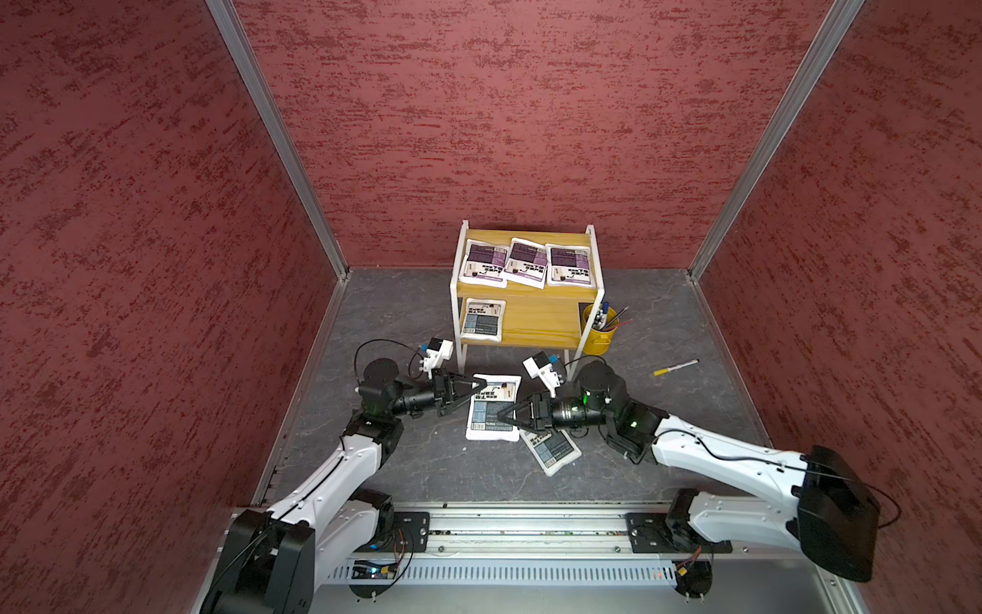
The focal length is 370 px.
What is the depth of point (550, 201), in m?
1.065
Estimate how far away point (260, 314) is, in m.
0.860
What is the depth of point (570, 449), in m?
0.856
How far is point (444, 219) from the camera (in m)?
1.111
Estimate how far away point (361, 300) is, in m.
1.160
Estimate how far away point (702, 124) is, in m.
0.899
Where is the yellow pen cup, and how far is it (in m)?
(604, 320), 0.987 m
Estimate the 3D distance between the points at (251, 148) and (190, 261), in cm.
32.1
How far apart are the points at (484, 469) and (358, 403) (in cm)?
36.0
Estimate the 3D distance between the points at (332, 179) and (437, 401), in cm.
72.0
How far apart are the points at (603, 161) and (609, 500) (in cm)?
81.8
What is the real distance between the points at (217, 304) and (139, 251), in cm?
17.5
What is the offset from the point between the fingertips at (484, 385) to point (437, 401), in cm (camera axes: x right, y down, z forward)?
-8.0, 1.2, -7.3
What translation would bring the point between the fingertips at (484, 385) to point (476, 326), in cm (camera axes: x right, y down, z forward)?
-2.6, -10.6, 14.9
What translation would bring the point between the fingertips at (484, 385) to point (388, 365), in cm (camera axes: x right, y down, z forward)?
-16.1, -5.5, -9.0
